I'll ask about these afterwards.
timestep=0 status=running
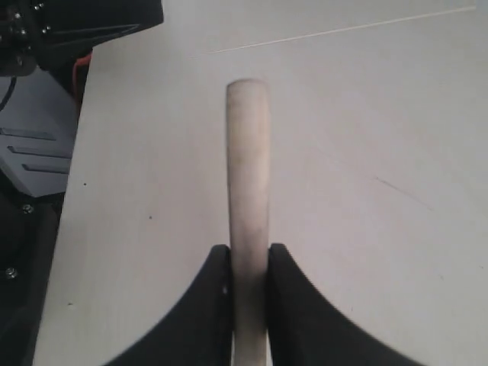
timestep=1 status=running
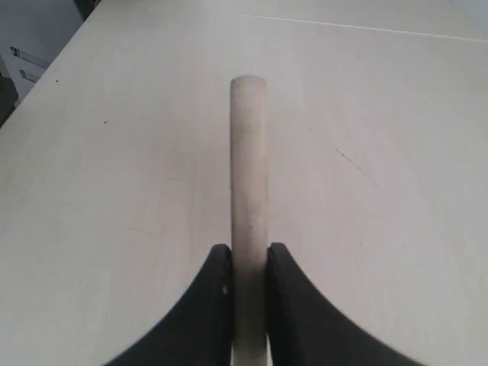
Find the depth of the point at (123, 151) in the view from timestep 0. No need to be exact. about 19 in
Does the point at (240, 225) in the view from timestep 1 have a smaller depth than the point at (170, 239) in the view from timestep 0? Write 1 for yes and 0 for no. 1
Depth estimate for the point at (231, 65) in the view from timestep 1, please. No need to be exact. about 20 in
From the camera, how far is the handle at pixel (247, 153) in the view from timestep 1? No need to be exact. about 4 in
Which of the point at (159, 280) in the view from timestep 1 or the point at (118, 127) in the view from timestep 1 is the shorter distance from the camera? the point at (159, 280) in the view from timestep 1
